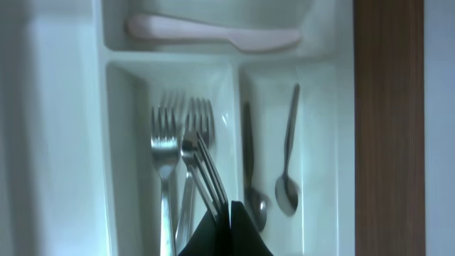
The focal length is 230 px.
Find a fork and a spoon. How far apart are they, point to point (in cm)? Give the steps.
Fork: pixel (163, 139), depth ~ 22.7 cm
Spoon: pixel (257, 198), depth ~ 24.9 cm
Gap in the image plane ~ 11.5 cm
Depth gap = 24.9 - 22.7 = 2.2 cm
Total distance = sqrt(gap in the image plane**2 + depth gap**2) = sqrt(11.5**2 + 2.2**2) = 11.7 cm
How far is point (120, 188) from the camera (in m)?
0.187
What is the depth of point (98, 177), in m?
0.214
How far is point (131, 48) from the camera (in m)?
0.207
